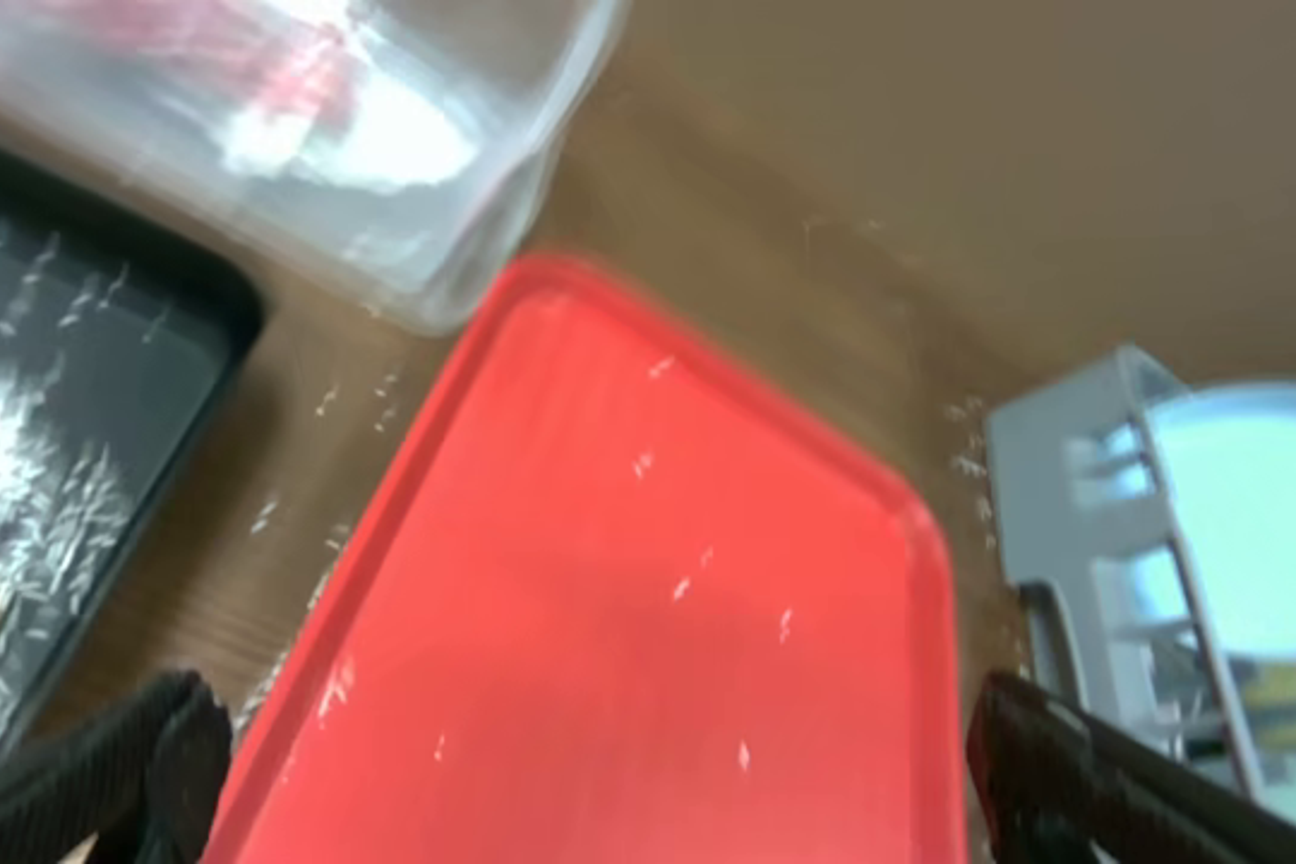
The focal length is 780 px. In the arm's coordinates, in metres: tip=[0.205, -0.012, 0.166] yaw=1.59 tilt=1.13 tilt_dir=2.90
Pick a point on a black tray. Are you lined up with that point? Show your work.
Black tray: at (46, 327)
Going straight down, the gripper lands at: (286, 854)
Offset right in the image ≈ -0.115 m
Offset up in the image ≈ 0.150 m
Image right, in the arm's axes = (cos(yaw), sin(yaw)) = (cos(1.59), sin(1.59)) = (-0.019, 1.000)
Image up, in the arm's axes = (-sin(yaw), cos(yaw)) = (-1.000, -0.019)
Move = offset right · image right + offset up · image up = -0.115 · (-0.019, 1.000) + 0.150 · (-1.000, -0.019) = (-0.148, -0.118) m
Target = tip + move = (0.205, -0.012) + (-0.148, -0.118) = (0.057, -0.130) m
Length of the move = √((-0.148)² + (-0.118)²) = 0.189 m
Lined up (within 0.02 m)? 0.189 ≥ 0.02, so no
